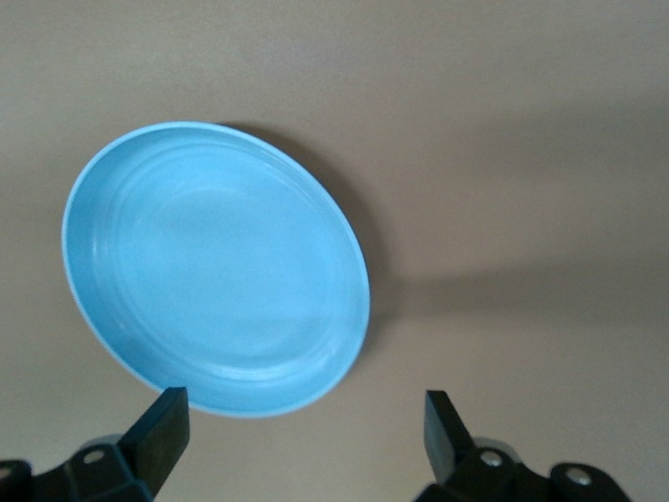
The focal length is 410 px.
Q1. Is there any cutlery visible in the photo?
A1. No, there is no cutlery visible in the photo.

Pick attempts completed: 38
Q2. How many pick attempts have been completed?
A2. 38 pick attempts

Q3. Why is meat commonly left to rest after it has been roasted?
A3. Resting allows the juices to redistribute, so the meat remains moist when it is carved.

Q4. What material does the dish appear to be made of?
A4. The dish appears to be made of plastic or glazed ceramic.

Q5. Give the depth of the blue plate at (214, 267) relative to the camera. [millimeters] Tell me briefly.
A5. Relative to the camera, the blue plate at (214, 267) sits at a depth of 271 mm.

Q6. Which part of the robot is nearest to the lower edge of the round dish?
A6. The left gripper finger is next to the lower edge of the dish.

